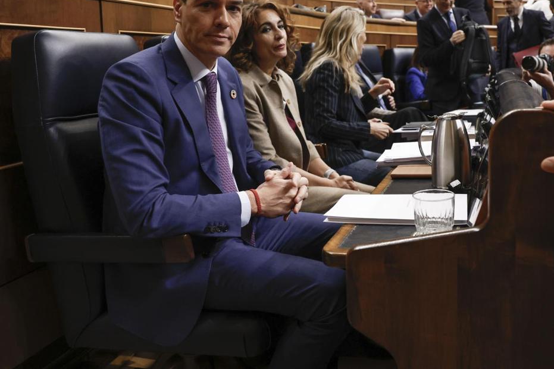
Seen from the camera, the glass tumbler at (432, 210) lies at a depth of 156.9 cm.
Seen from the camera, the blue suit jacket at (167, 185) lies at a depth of 181.8 cm.
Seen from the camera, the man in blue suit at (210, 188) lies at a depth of 190.0 cm.
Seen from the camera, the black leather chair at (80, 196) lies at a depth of 183.1 cm.
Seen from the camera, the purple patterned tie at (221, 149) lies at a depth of 198.0 cm.
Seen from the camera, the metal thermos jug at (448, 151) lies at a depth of 190.3 cm.
